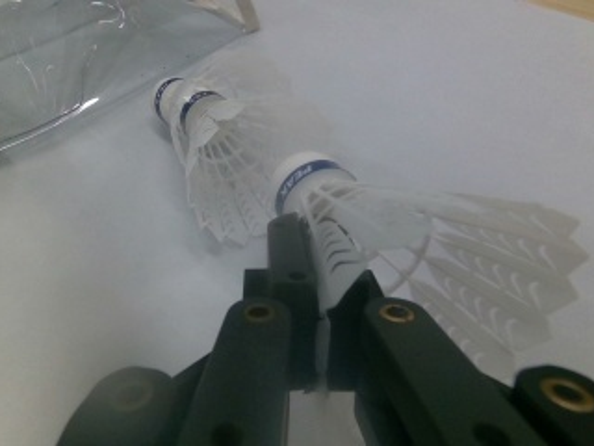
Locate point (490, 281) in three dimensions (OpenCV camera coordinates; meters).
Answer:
(0.053, 0.016, 0.115)

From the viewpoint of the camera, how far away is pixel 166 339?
0.15m

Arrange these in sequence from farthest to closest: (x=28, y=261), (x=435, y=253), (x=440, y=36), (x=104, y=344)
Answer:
(x=440, y=36)
(x=28, y=261)
(x=104, y=344)
(x=435, y=253)

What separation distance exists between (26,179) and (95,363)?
0.384ft

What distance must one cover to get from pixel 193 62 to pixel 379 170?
0.489 feet

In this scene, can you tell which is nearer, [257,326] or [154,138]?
[257,326]

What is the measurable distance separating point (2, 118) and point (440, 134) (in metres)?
0.25

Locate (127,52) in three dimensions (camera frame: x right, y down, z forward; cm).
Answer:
(-11.8, -11.8, 27.1)

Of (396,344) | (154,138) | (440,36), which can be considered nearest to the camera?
(396,344)

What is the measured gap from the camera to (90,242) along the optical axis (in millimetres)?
176

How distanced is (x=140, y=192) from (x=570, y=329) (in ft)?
0.61

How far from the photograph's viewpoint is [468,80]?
0.774 ft

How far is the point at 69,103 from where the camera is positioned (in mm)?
239

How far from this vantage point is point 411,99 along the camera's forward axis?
22.9 centimetres

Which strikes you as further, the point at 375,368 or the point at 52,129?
the point at 52,129

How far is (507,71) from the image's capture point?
24.0 cm

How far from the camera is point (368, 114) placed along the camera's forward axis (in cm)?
22.2

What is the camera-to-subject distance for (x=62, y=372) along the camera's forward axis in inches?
5.56

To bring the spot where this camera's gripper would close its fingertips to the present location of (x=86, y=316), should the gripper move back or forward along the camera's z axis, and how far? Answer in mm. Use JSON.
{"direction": "forward", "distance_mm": 41}

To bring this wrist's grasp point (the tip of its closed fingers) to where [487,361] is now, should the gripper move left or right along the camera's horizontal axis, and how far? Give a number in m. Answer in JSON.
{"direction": "right", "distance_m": 0.052}

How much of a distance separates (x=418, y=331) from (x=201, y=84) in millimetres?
158

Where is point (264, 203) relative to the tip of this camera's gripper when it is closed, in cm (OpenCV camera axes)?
(-1.5, -1.5, 7.0)

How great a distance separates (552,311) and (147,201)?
173 millimetres

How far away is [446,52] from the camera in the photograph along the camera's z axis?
0.833 feet

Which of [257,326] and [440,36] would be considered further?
[440,36]

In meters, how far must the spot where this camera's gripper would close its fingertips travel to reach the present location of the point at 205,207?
0.07

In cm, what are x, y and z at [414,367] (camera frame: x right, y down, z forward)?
(1.6, 2.0, 5.8)
